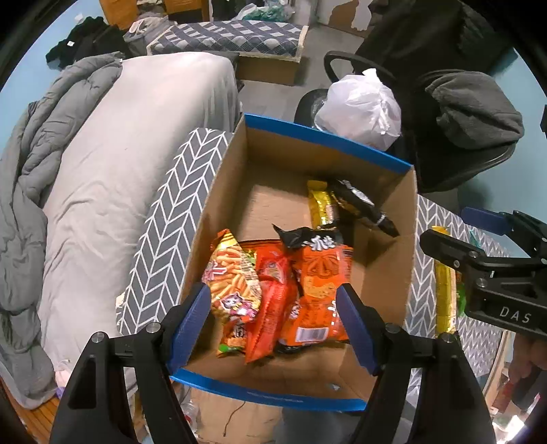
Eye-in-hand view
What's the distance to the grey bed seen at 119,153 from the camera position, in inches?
From the viewpoint of this photo, the grey bed seen at 119,153 is 22.0 inches away.
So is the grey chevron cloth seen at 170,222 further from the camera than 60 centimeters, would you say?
No
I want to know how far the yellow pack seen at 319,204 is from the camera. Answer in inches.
The yellow pack seen at 319,204 appears at a camera distance of 10.7 inches.
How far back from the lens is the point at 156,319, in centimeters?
The distance from the camera to the point at 156,319 is 24.7 centimeters.
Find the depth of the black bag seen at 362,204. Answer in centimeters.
The black bag seen at 362,204 lies at roughly 20.1 centimeters from the camera.
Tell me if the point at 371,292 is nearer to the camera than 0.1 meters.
No
